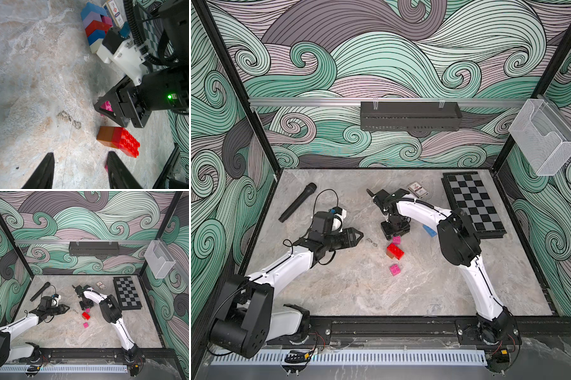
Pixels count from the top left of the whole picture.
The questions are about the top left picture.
At its longest, the red brick at pixel column 122, row 142 measures roughly 6.6 cm.
The physical width of the red brick at pixel column 122, row 142 comes out to 3.5 cm.
The red brick at pixel column 122, row 142 appears at a camera distance of 19.4 cm.
